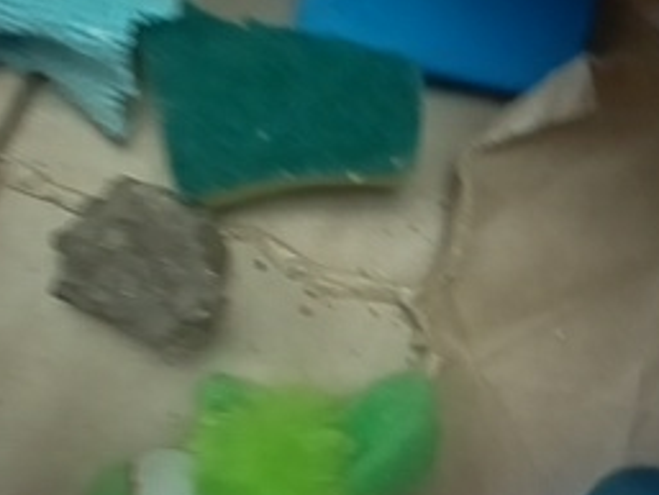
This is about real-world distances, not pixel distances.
<question>I'd like to know the distance between point column 342, row 157 and point column 403, row 355.</question>
<answer>54 mm.</answer>
<question>From this vantage point, how far off is point column 473, row 409?</question>
<answer>203 mm.</answer>
<question>how far away is point column 214, row 242 from point column 396, row 424</question>
<answer>54 mm.</answer>
<question>How far is point column 342, row 157 from me, looking through this camera?</question>
<answer>177 mm.</answer>
<question>What's the depth of point column 396, row 424 in this frame?</question>
<answer>178 mm.</answer>
<question>I want to know how far point column 403, row 355 is from the camera.</question>
<answer>204 mm.</answer>
<question>Checking: how far is point column 214, row 242 from my camera right now?</question>
<answer>180 mm.</answer>
<question>Quick one: depth of point column 450, row 178?</question>
<answer>209 mm.</answer>
